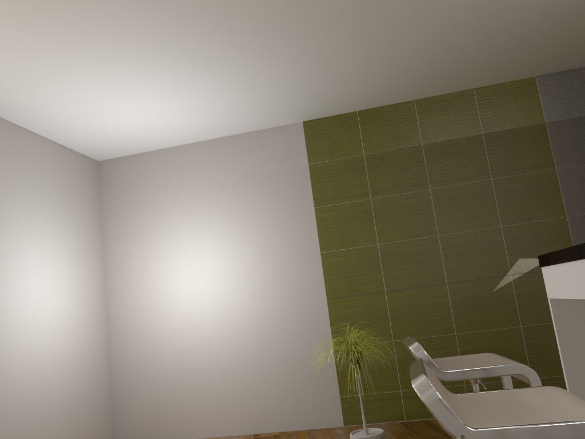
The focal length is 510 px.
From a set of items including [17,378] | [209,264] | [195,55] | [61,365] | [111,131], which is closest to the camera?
[195,55]

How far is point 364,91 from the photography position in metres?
4.28

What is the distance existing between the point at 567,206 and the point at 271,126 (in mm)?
2670

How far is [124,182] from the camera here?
5.07 metres

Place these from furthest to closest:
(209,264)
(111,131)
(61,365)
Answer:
(209,264)
(111,131)
(61,365)

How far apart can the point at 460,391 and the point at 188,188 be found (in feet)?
9.99

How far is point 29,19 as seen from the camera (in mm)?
2759

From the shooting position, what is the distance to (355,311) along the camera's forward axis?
4437 millimetres

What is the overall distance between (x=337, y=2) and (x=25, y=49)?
6.16 ft

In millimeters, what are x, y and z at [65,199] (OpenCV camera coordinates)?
(-2031, -181, 4531)

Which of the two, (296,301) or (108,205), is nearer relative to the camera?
(296,301)

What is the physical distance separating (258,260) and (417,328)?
1.53 metres

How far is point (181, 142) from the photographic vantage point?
16.2ft

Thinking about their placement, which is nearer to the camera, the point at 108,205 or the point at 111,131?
the point at 111,131

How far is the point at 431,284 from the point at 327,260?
3.02ft

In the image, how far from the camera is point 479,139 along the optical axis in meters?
4.44

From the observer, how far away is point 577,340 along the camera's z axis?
222cm

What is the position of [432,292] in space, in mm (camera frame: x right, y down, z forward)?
(1194, 623, 4330)

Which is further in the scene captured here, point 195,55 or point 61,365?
point 61,365

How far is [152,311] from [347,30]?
10.2ft

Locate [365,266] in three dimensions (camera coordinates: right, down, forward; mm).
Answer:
(644, 417, 4478)

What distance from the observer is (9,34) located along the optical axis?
9.41 feet

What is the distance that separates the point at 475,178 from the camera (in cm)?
440
